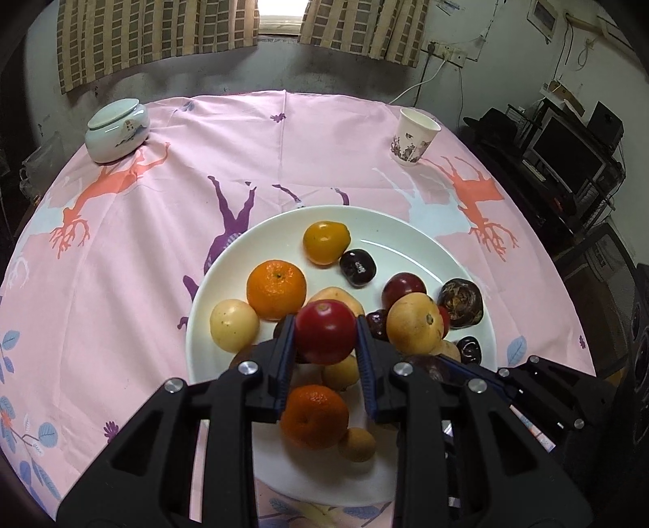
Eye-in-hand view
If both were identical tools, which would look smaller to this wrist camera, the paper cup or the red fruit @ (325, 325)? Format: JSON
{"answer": "the paper cup"}

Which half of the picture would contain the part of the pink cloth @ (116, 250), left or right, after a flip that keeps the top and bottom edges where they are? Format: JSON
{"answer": "right"}

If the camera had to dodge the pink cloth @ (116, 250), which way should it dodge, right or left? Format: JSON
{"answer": "right"}

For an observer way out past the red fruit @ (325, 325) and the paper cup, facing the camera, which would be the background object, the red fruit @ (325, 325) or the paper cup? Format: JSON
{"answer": "the red fruit"}

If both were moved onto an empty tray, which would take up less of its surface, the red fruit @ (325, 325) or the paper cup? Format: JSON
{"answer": "the red fruit"}

